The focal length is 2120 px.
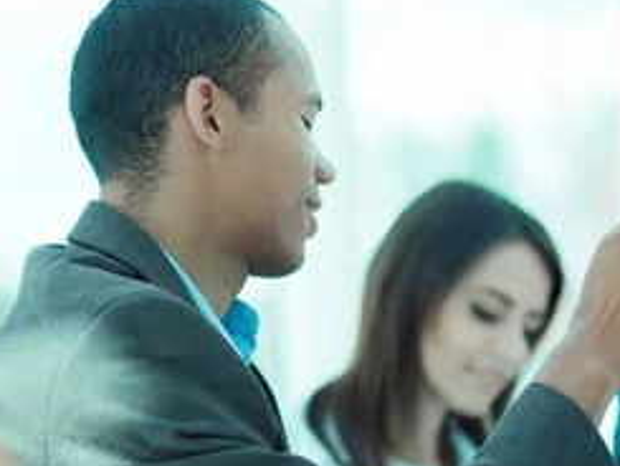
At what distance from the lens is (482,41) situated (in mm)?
5376

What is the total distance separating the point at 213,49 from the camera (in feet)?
6.00

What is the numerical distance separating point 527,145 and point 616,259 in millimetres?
3773

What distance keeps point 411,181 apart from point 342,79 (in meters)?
0.32

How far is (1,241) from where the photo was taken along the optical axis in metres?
4.97

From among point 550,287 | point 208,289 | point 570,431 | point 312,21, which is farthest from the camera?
point 312,21

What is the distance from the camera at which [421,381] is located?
307 cm

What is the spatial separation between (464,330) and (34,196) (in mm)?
2114

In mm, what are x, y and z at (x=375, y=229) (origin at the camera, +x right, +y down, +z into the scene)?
(161, -9, 5192)

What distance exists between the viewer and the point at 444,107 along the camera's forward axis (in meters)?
5.28

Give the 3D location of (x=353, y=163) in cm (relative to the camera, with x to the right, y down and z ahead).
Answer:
(10, -17, 511)

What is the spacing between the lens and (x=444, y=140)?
5.26 metres

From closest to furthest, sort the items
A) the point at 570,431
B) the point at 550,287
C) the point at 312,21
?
the point at 570,431 < the point at 550,287 < the point at 312,21

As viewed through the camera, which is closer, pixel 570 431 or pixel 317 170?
pixel 570 431

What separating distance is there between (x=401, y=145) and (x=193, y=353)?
3686 millimetres

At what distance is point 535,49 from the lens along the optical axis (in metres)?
5.40

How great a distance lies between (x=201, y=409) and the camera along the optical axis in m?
1.52

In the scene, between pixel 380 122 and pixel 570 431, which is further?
pixel 380 122

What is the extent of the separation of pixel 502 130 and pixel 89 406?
12.8 feet

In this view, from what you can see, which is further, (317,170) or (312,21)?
(312,21)

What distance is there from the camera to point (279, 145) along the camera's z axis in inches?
72.1

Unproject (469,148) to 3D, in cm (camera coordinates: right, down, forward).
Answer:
(40, -21, 531)

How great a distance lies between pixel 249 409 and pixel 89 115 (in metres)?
0.41
